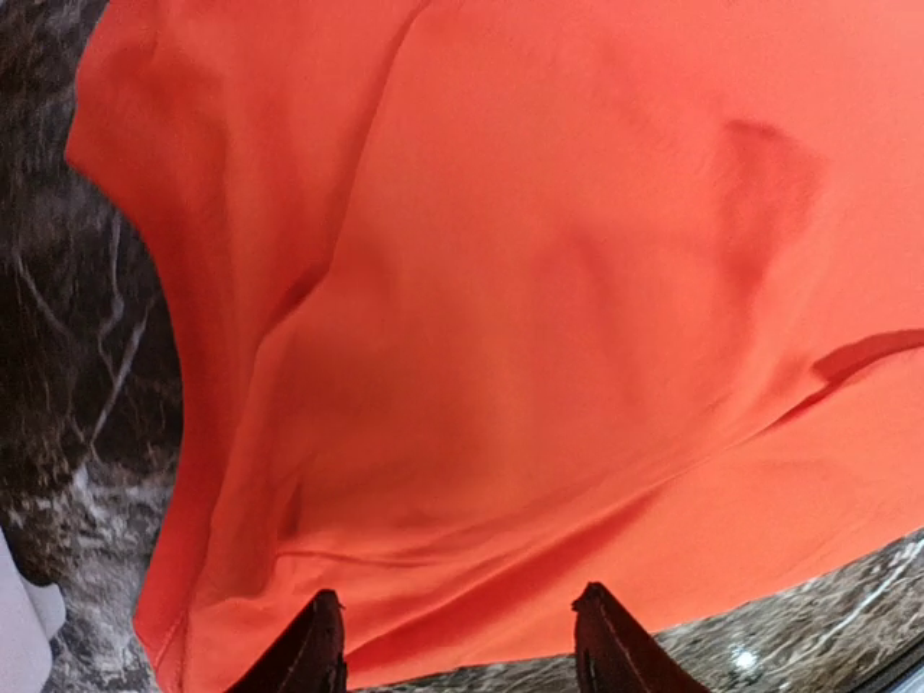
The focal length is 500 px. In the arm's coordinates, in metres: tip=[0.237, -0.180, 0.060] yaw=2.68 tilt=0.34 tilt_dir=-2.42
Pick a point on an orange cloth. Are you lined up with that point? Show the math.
Orange cloth: pixel (504, 318)
Going straight down, the gripper lands at: (440, 528)
Gap right in the image ≈ 0.018 m
Gap up in the image ≈ 0.057 m
Image right, in the arm's axes = (cos(yaw), sin(yaw)) = (cos(2.68), sin(2.68)) = (-0.895, 0.445)
Image up, in the arm's axes = (-sin(yaw), cos(yaw)) = (-0.445, -0.895)
Move = gap right × image right + gap up × image up = 0.018 × (-0.895, 0.445) + 0.057 × (-0.445, -0.895) = (-0.041, -0.043) m
New position = tip + move = (0.237, -0.180) + (-0.041, -0.043) = (0.196, -0.223) m
Distance to move = √((-0.041)² + (-0.043)²) = 0.059 m
Lined up (within 0.02 m)? 0.059 ≥ 0.02, so no
